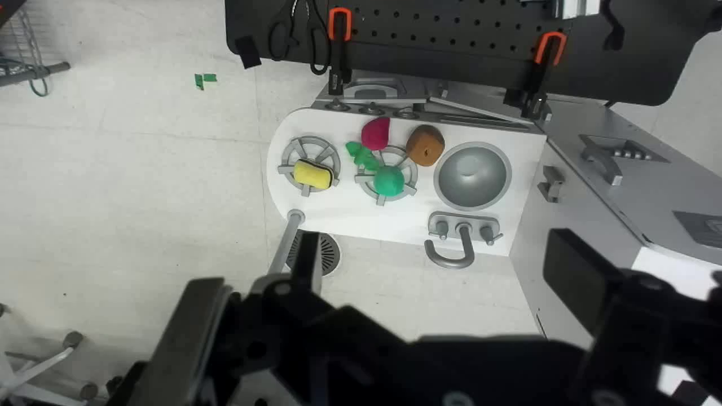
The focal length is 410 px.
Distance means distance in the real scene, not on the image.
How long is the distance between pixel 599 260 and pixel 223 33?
4.541 ft

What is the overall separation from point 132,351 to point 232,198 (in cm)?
111.6

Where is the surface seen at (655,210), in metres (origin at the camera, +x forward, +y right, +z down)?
(0.611, 0.434, 0.008)

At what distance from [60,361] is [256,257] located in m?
1.288

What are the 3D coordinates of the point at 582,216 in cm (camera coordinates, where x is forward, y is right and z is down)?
(68.7, 36.7, 2.0)

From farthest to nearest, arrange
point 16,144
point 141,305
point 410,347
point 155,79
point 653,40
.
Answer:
point 141,305, point 16,144, point 155,79, point 653,40, point 410,347

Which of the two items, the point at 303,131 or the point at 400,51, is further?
the point at 303,131

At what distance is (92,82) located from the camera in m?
1.419

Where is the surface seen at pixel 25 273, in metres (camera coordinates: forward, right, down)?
(1.893, -1.534, 0.316)

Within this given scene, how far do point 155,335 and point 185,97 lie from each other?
122.3 cm

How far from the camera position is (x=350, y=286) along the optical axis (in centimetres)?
171.7

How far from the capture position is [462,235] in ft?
3.112

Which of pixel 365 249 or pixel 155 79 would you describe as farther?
pixel 365 249

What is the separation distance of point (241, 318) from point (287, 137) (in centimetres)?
83.8

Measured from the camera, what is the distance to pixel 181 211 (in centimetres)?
163.5

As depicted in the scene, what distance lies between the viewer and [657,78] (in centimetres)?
54.6

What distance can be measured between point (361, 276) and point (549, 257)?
5.090 ft

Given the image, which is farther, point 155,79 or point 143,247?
point 143,247

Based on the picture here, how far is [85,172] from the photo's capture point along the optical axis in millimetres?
1598

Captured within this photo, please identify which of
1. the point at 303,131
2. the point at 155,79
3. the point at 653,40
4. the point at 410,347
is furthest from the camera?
the point at 155,79

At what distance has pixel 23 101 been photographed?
4.874 feet

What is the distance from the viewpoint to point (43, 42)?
4.502ft

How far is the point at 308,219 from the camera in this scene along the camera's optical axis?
100.5 centimetres
